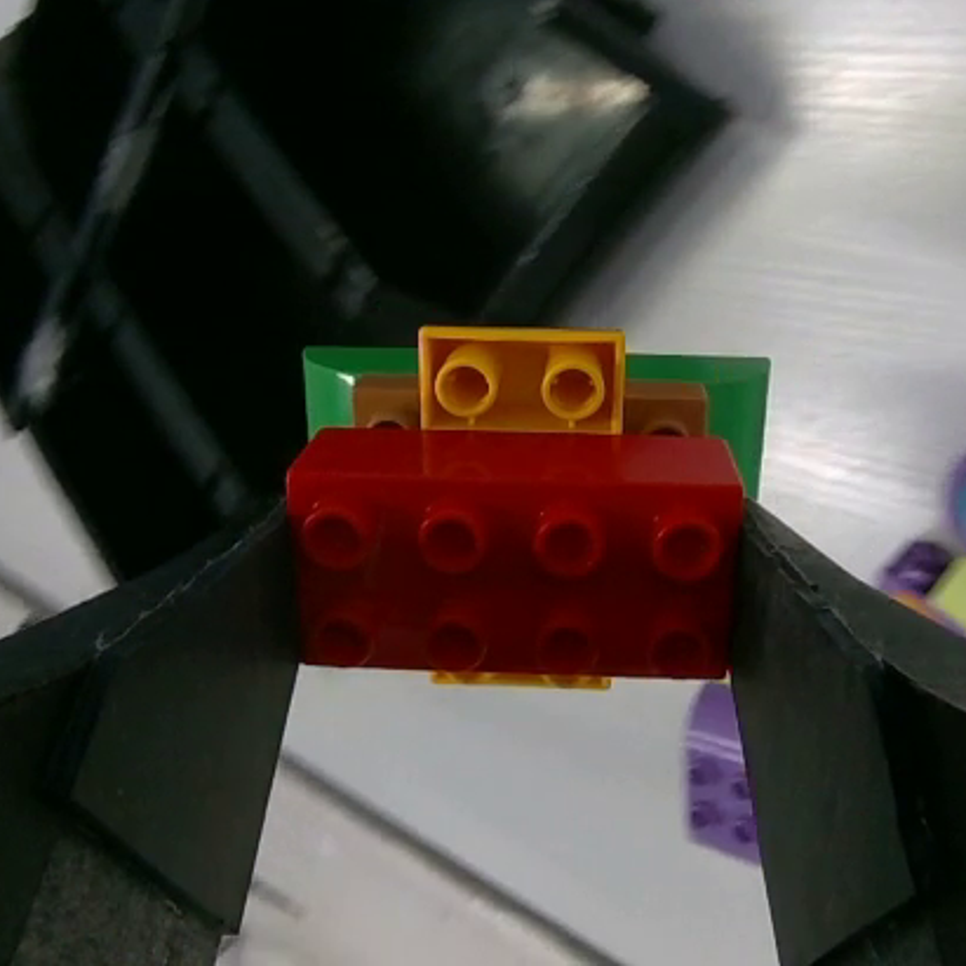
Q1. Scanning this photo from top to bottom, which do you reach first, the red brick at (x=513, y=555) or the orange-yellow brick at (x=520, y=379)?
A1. the orange-yellow brick

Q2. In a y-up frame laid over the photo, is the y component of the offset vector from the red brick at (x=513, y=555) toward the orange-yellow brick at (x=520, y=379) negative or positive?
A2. positive

